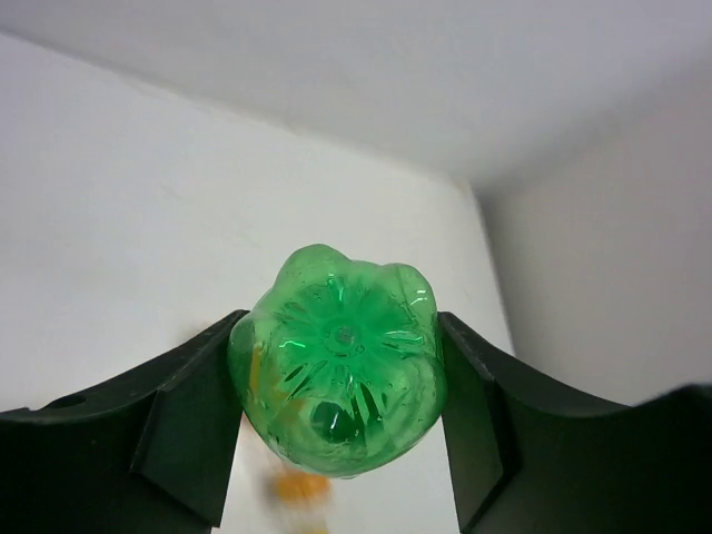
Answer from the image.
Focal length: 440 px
> From the camera's point of view, how much farther is the spot at [353, 241] than the spot at [266, 79]?
Options: 0.177 metres | 0.255 metres | 0.122 metres | 0.085 metres
0.122 metres
> Which has the larger distance to the camera, the spot at [585, 335] or the spot at [497, 372]?
Options: the spot at [585, 335] | the spot at [497, 372]
the spot at [585, 335]
> I want to know how far the spot at [396, 86] is from the camera.
Options: 0.604 metres | 0.297 metres
0.604 metres
> the camera and the spot at [437, 121] more than 0.98 metres apart?
Options: No | Yes
No
